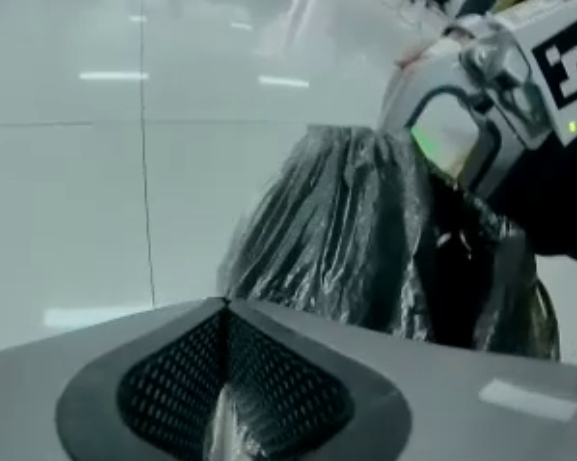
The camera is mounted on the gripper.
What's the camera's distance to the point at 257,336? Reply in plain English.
The point at 257,336 has a depth from the camera of 3.9 in.
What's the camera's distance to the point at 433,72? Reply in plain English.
The z-distance from the camera to the point at 433,72 is 8.1 in.
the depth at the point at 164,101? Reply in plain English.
The image puts the point at 164,101 at a depth of 22.9 in.
